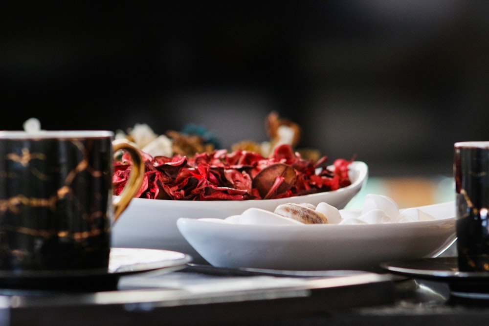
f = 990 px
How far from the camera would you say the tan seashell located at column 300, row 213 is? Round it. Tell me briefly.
Looks like 56 centimeters.
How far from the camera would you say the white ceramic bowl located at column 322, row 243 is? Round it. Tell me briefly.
Looks like 53 centimeters.
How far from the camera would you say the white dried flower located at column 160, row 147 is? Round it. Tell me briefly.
Looks like 97 centimeters.
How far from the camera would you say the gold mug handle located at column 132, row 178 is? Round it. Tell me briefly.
Looks like 53 centimeters.
